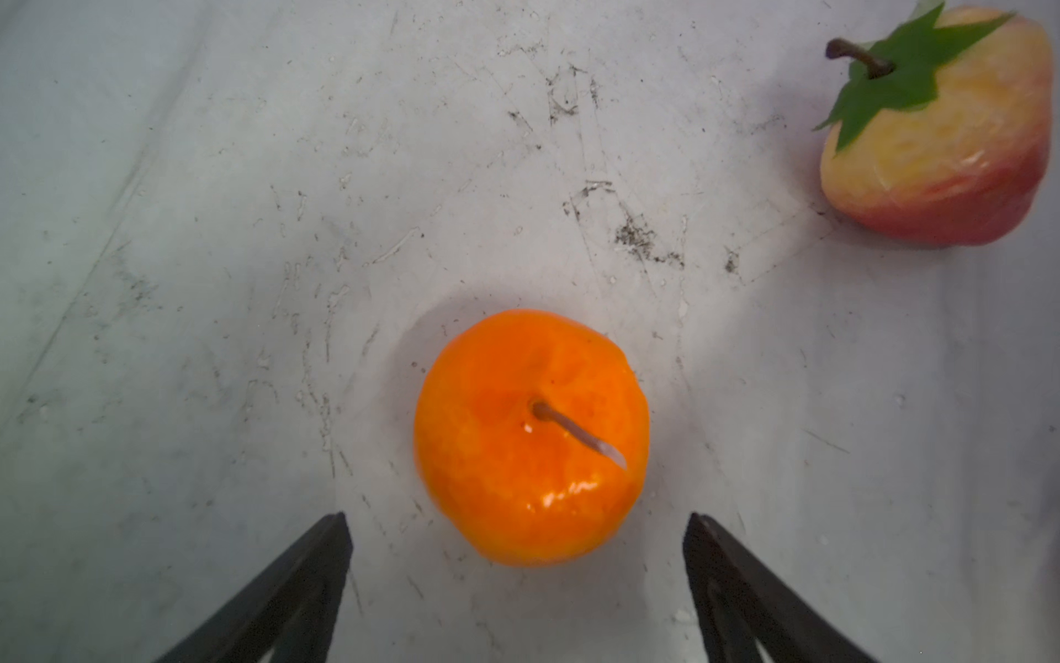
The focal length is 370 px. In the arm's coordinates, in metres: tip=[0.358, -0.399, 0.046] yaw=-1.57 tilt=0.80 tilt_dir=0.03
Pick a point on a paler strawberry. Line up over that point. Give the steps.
Paler strawberry: at (940, 131)
Where the gripper would land: (518, 541)
Offset right in the image ≈ 0.118 m
Offset up in the image ≈ 0.098 m
Image right, in the arm's axes = (cos(yaw), sin(yaw)) = (cos(-1.57), sin(-1.57)) = (0.001, -1.000)
Image up, in the arm's axes = (-sin(yaw), cos(yaw)) = (1.000, 0.001)
Move = offset right × image right + offset up × image up = 0.118 × (0.001, -1.000) + 0.098 × (1.000, 0.001) = (0.098, -0.118) m
Target = tip + move = (0.358, -0.399) + (0.098, -0.118) = (0.456, -0.517) m
Length of the move = √(0.098² + (-0.118)²) = 0.153 m
Lined up before moving (within 0.02 m)? 0.153 ≥ 0.02, so no
